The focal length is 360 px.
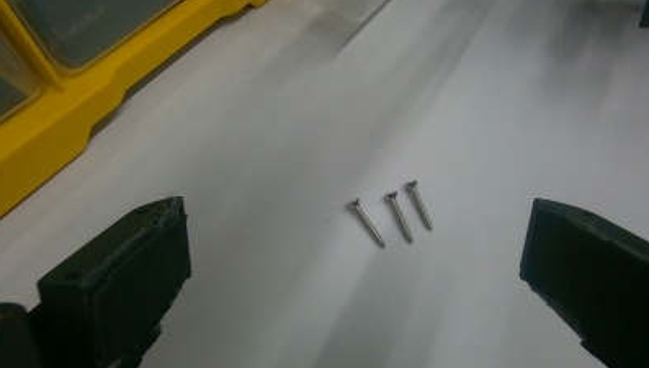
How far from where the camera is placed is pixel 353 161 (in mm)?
184

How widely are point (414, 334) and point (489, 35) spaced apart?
8.55 inches

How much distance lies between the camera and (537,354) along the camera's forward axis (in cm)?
14.1

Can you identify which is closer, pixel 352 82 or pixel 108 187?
pixel 108 187

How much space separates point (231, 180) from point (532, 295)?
146 millimetres

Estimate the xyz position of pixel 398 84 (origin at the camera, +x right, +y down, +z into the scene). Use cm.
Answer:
(4.5, -6.1, 21.7)

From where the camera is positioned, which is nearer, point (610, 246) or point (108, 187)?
point (610, 246)

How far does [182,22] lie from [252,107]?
0.191 ft

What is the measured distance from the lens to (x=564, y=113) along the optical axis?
0.218m

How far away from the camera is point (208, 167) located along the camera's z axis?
6.81 inches

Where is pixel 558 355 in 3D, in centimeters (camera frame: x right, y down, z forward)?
(9.4, 6.9, 14.1)

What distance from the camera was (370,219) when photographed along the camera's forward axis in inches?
6.56

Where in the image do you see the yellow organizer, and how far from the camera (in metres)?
[76,115], 0.156 metres

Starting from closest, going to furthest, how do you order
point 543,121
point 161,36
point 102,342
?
point 102,342 < point 161,36 < point 543,121

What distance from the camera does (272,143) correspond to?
18.5cm

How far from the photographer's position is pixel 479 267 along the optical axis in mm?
159

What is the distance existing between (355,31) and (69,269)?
8.92 inches

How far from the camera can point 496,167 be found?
190 mm
